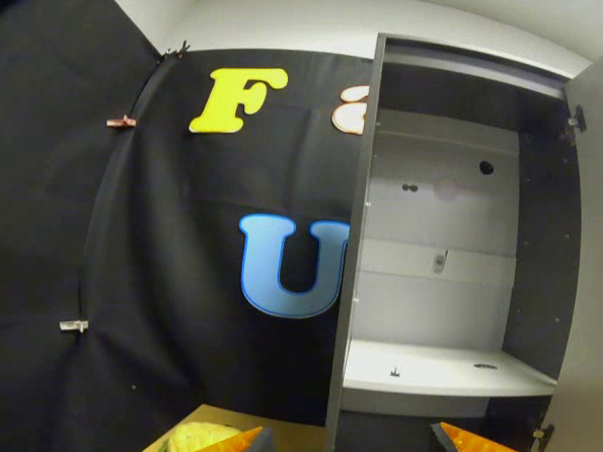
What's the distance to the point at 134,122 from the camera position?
89.5 cm
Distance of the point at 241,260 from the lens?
85.0 cm
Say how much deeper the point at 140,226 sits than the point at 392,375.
45.7 cm
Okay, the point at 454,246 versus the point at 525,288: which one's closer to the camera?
the point at 525,288
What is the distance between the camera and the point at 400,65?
46.4 cm
